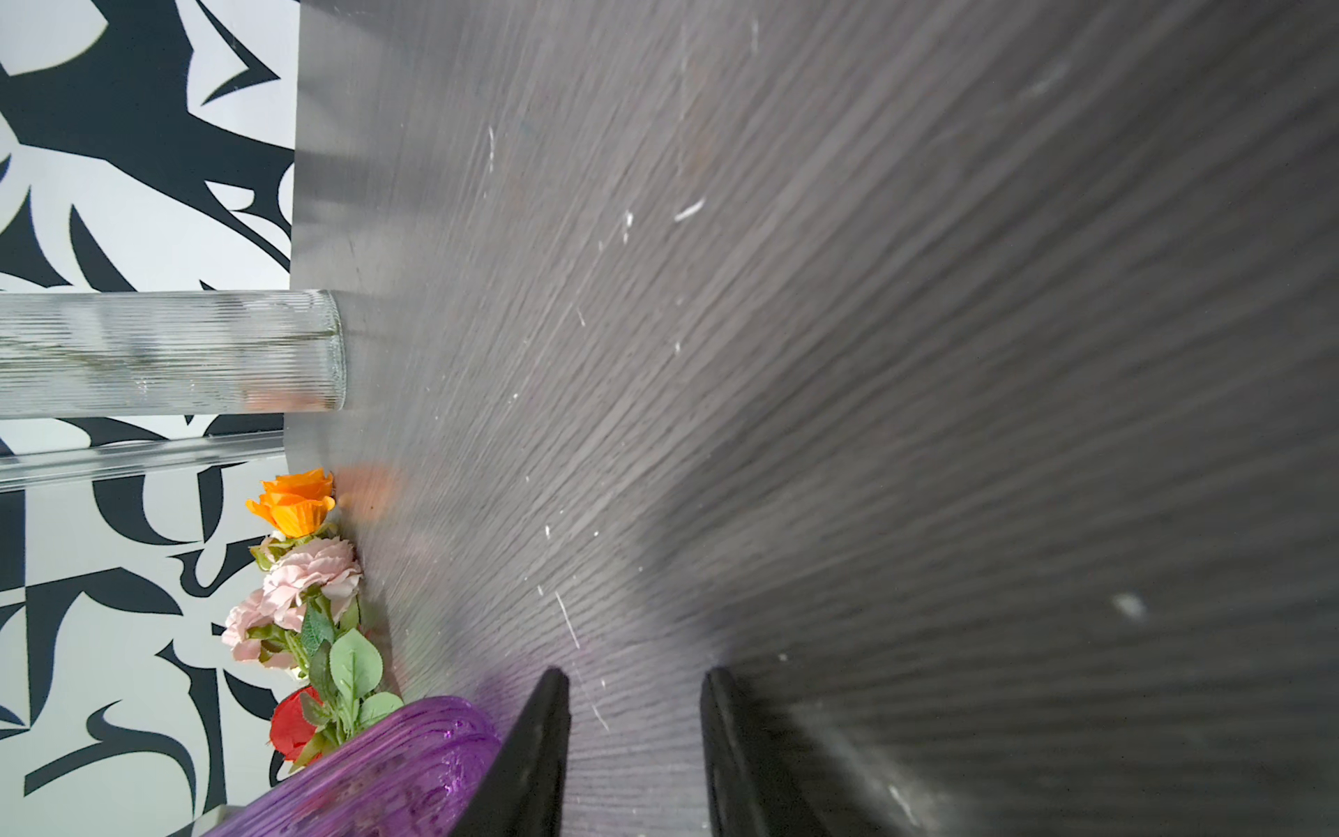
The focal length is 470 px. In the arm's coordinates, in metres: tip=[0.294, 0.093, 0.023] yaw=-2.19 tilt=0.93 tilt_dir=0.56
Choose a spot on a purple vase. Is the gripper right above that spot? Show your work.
Purple vase: at (397, 782)
Where the gripper would land: (686, 662)
Gap right in the image: about -0.100 m
Gap up in the image: about -0.079 m
Image right, in the arm's axes = (cos(yaw), sin(yaw)) = (cos(-2.19), sin(-2.19)) = (-0.580, -0.814)
Image up, in the arm's axes = (-sin(yaw), cos(yaw)) = (0.814, -0.580)
Move = gap right * image right + gap up * image up = -0.100 * (-0.580, -0.814) + (-0.079) * (0.814, -0.580) = (-0.006, 0.127) m
Goal = tip + move = (0.294, 0.093) + (-0.006, 0.127) = (0.288, 0.220) m
Distance to move = sqrt((-0.006)^2 + 0.127^2) = 0.127 m
Lined up (within 0.02 m)? 0.127 >= 0.02, so no
